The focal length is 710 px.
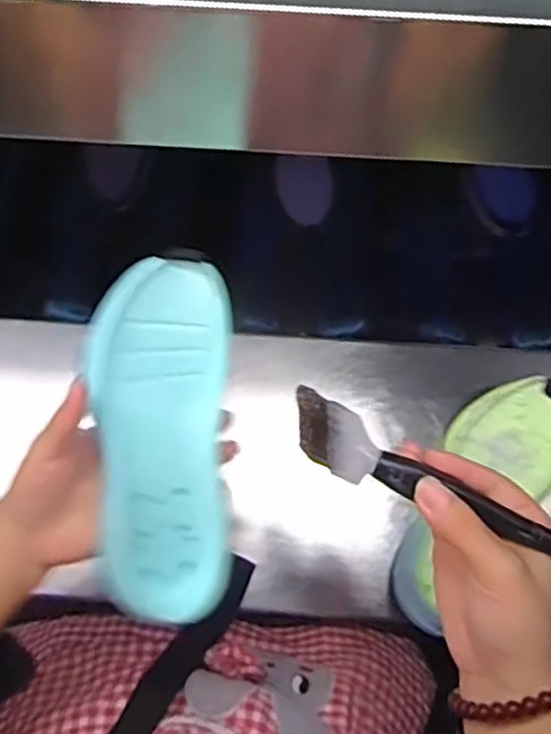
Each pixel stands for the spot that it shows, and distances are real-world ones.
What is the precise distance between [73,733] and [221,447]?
0.221 meters

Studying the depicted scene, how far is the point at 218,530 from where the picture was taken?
430 mm

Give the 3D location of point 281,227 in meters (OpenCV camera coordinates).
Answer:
(0.006, -0.156, 0.781)

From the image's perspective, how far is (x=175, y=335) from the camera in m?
0.417

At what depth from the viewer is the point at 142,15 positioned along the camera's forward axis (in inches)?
22.88

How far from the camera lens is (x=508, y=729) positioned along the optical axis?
1.210ft

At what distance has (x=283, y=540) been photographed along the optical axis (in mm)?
811

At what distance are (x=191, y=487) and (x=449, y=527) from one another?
6.04 inches

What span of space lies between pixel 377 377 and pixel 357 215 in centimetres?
22.0

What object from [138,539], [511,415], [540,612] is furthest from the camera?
[511,415]

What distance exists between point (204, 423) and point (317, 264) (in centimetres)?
41.2

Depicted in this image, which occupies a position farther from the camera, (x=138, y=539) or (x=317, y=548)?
(x=317, y=548)

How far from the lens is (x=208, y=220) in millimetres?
765

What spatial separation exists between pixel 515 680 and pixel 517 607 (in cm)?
3.7

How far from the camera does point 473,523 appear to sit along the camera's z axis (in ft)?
1.162

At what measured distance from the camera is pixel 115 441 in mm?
408

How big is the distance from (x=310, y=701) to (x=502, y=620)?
0.726ft

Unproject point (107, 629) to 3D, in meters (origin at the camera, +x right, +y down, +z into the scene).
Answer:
(-0.140, 0.216, 0.598)

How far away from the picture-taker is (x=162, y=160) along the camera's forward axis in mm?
734

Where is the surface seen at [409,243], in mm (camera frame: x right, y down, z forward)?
(149, -139, 796)

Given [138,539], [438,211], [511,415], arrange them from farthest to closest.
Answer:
[438,211] > [511,415] > [138,539]

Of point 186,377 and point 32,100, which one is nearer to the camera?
point 186,377

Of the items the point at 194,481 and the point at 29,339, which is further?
the point at 29,339
